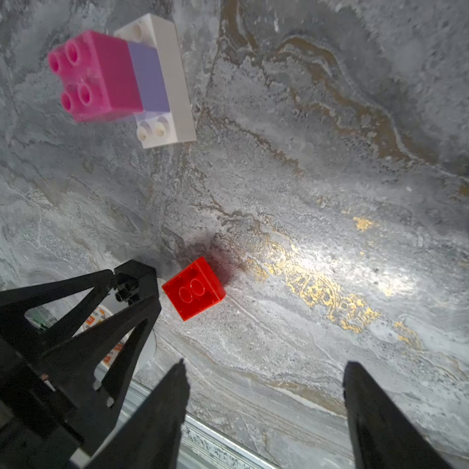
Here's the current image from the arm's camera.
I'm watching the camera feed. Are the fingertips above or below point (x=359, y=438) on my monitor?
In the image, the fingertips are above point (x=359, y=438).

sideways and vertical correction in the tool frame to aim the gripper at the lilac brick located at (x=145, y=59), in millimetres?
The gripper should go 68 mm to the left and 101 mm up.

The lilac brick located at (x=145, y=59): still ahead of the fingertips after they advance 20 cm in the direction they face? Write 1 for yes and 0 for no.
0

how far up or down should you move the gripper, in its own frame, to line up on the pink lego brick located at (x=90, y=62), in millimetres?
Go 98 mm up.

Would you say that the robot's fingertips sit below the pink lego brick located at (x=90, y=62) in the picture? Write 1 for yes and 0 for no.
1.

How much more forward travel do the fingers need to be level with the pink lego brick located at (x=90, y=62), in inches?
3.0 in ahead.

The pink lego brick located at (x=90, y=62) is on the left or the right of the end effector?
My answer: left.

